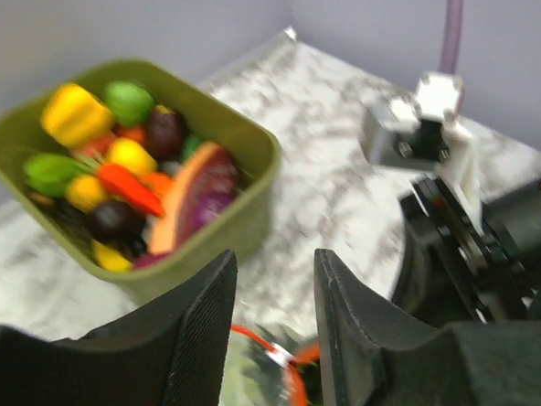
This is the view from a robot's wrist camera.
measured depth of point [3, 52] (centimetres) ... 58
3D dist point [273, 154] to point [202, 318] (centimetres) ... 44
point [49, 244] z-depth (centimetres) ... 65
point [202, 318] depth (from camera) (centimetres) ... 10
